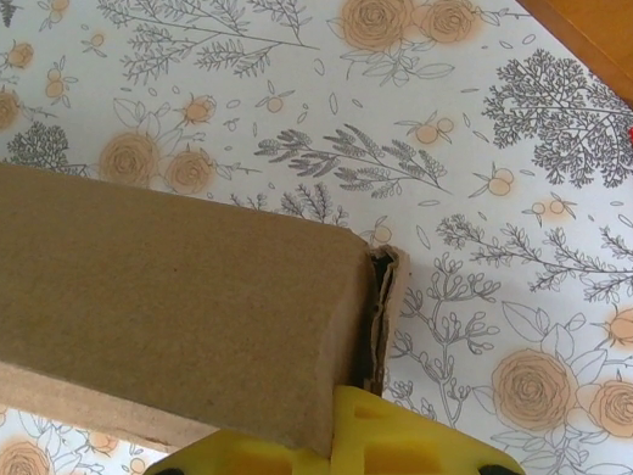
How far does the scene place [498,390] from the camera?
9.29 inches

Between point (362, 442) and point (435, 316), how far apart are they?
0.604 feet

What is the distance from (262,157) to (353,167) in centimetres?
5.4

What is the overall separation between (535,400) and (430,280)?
7.7cm

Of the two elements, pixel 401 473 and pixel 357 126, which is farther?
pixel 357 126

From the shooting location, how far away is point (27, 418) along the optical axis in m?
0.284

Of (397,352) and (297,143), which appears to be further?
(297,143)

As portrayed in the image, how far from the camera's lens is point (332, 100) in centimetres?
27.2

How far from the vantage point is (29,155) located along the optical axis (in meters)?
0.308

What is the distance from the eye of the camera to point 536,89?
251 mm

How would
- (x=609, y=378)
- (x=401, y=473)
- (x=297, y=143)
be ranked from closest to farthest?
(x=401, y=473) → (x=609, y=378) → (x=297, y=143)

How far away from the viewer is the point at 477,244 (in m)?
0.247

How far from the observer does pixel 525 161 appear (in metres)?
0.247

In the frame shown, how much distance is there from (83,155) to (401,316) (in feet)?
0.718

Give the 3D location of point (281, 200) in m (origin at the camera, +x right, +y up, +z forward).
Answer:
(-0.020, 0.021, 0.271)

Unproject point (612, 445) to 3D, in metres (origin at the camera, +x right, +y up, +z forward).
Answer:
(0.142, -0.099, 0.223)

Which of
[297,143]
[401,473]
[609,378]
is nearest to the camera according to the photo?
[401,473]

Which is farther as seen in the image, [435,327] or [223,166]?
[223,166]

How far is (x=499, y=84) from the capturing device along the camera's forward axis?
25.5 cm

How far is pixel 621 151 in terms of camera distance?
238mm

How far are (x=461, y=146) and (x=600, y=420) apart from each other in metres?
0.152

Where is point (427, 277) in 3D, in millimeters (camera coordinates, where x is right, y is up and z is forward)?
(59, -21, 250)

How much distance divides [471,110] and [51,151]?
260 mm
